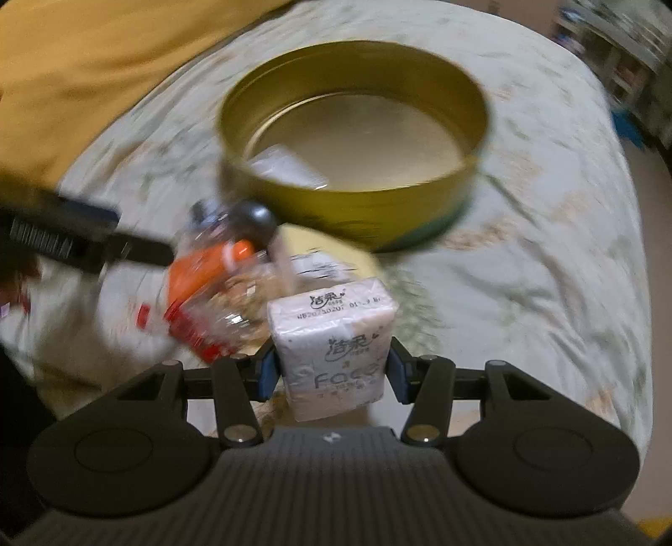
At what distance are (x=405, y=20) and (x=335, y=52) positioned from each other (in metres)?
0.358

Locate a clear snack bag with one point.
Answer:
[234,301]

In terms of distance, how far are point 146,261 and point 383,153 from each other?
0.266 metres

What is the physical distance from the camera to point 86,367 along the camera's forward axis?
220 mm

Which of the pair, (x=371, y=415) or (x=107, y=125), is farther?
(x=107, y=125)

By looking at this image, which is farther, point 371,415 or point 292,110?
point 292,110

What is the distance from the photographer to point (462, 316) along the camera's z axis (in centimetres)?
23.1

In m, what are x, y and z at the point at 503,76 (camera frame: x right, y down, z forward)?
(0.293, -0.326, 0.401)

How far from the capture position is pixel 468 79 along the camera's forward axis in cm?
27.3

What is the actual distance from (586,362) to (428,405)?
240mm

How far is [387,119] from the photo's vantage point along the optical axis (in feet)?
1.165

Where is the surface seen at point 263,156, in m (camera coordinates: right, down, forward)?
(-0.069, -0.113, 0.299)

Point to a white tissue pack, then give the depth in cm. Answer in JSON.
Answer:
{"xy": [336, 336], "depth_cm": 10.5}

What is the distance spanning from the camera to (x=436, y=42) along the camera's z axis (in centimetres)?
46.0

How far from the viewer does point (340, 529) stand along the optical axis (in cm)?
3.3

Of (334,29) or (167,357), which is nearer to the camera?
(167,357)

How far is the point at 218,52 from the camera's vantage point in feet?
1.530

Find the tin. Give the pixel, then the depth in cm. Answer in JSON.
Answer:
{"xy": [420, 209], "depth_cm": 22.7}

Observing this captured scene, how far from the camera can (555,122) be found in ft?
1.126

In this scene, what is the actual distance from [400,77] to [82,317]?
474mm
